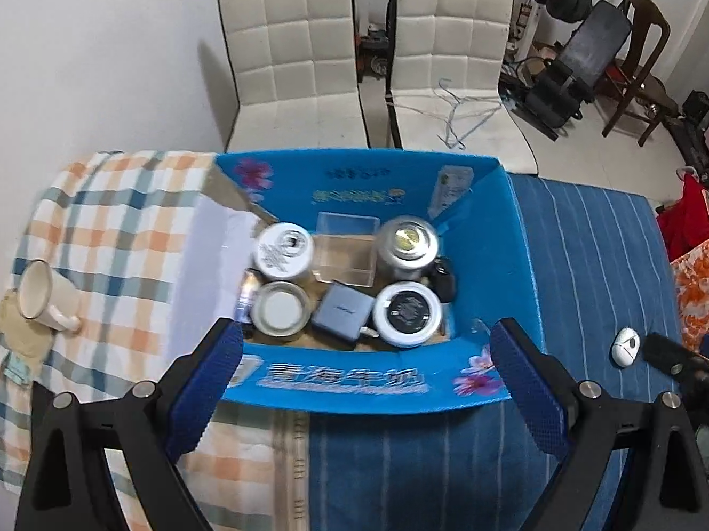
> The blue cardboard box @ (491, 271) doesn't move. Which way, right or left, does the white jar @ (284, 249) need to travel in the image to reach it?
Right.
> In this photo, with respect to the white lid @ (280, 310), does the white-rimmed black lid @ (406, 313) appear left or right?
Right.
> From the camera's view, does the white-rimmed black lid @ (406, 313) sit to the right or to the left of the blue striped cloth @ (587, 248)?
Left.
